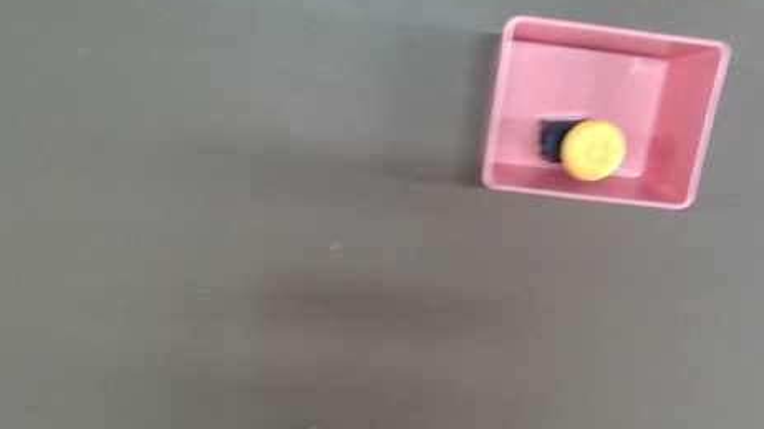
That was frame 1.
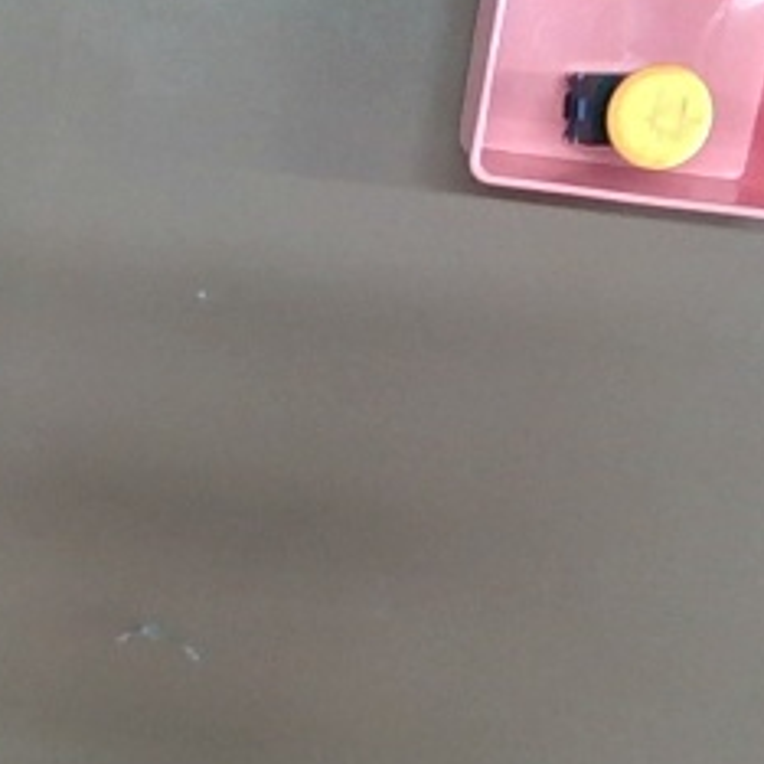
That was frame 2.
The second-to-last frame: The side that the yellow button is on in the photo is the right.
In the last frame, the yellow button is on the right.
